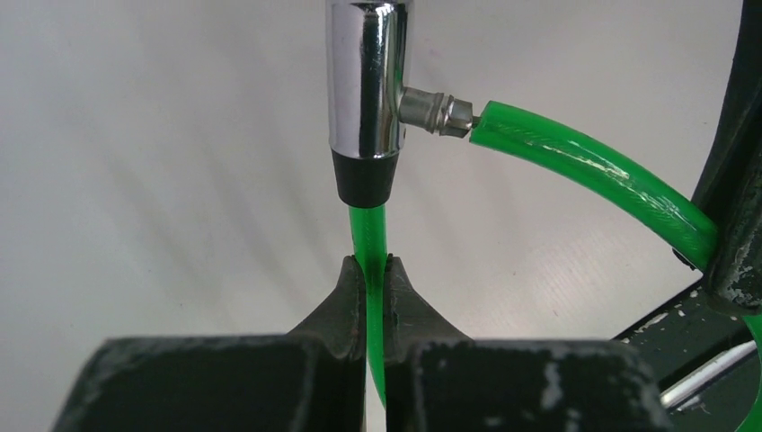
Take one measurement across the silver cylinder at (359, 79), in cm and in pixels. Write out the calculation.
Actual size ≈ 2.0 cm
Opposite edges: (328, 79), (405, 79)
Apparent size = 405 - 328 = 77 px
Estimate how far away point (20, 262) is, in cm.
29.6
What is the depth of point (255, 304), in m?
0.29
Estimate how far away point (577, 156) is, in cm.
10.3
